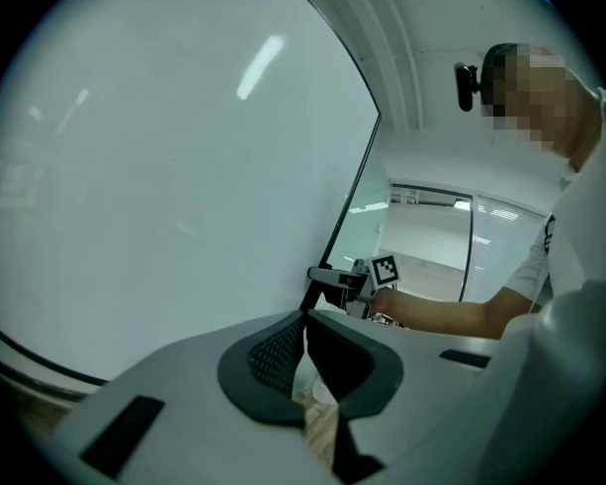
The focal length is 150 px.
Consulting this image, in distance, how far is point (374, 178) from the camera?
3.909 feet

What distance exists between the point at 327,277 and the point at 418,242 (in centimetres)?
321.7

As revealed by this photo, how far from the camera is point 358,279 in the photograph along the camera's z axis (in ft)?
0.939

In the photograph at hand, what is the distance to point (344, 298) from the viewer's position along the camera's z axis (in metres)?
0.303

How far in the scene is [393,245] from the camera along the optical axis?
2.837 metres

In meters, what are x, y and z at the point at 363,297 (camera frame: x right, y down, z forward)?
(0.120, 0.110, 0.276)

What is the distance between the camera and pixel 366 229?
3.947 ft

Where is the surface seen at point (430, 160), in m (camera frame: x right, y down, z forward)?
(1.431, -0.915, 1.242)

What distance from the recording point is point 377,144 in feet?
5.494

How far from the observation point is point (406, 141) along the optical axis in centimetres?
146.7

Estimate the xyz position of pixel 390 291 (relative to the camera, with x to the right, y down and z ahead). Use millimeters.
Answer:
(185, 105, 281)

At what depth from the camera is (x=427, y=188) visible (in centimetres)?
120.1

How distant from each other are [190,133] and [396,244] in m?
3.399

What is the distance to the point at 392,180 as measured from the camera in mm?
1420
